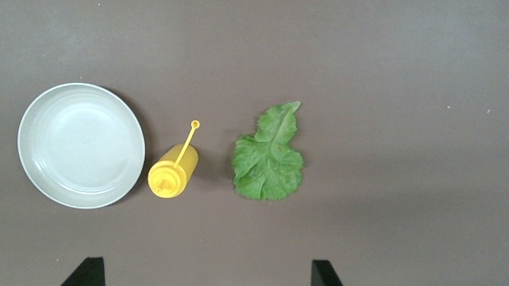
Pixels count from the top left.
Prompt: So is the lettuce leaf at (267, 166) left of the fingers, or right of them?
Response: right

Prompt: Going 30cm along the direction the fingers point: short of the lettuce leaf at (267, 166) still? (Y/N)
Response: Y

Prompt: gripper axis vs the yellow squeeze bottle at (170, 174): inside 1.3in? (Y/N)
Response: N

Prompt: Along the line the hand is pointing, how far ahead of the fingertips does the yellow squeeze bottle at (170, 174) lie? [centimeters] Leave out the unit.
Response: 25.5

